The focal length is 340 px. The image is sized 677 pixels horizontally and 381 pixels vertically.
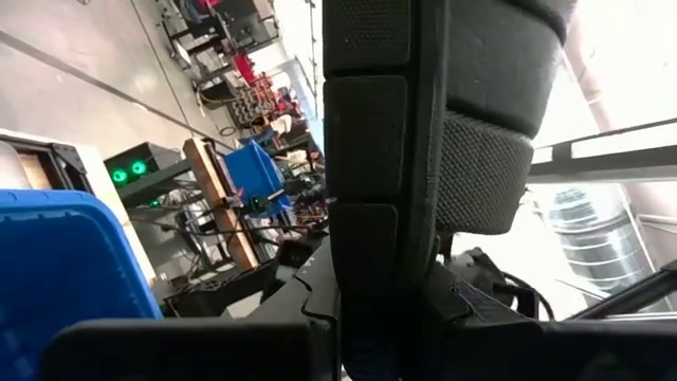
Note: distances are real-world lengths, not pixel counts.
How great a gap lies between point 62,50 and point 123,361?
339.7 cm

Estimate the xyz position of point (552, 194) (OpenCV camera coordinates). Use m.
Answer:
(1.385, 0.006, 2.223)

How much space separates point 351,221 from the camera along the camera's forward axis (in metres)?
0.072

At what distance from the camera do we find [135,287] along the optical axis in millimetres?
386

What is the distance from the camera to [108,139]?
8.708 feet

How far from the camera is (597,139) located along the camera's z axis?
1.342 m

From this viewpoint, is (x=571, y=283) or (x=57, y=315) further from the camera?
(x=571, y=283)

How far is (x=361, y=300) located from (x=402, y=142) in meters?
0.036

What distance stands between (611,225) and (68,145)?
258.2 centimetres

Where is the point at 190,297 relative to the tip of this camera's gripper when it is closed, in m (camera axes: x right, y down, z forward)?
(-0.277, 0.167, 0.499)

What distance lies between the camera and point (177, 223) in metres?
2.716

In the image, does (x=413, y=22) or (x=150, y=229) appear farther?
(x=150, y=229)

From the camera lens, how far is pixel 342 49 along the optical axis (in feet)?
0.220

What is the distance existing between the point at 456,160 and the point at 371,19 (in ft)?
0.114

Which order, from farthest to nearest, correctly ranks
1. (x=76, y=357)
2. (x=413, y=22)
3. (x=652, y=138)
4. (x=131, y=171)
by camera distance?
(x=131, y=171) → (x=652, y=138) → (x=413, y=22) → (x=76, y=357)

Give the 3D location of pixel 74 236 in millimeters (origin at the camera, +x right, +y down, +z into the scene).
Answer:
(-276, 45, 352)

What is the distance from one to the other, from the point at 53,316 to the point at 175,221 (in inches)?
100.07

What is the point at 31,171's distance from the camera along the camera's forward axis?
56.0 cm

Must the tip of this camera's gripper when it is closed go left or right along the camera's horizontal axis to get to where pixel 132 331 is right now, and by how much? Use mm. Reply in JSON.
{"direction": "left", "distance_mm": 31}

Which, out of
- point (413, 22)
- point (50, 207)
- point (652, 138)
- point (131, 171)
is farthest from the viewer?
point (131, 171)

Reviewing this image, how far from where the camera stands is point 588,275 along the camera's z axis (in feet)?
7.131

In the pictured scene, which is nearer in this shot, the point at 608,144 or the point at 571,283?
the point at 608,144

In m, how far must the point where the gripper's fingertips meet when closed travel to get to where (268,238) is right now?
1.688

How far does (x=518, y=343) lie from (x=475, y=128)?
0.049m

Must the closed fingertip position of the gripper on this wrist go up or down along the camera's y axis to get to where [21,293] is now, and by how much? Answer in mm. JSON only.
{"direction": "down", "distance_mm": 84}

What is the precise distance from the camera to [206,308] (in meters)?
0.613

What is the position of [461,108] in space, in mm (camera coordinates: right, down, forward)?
(27, -19, 76)
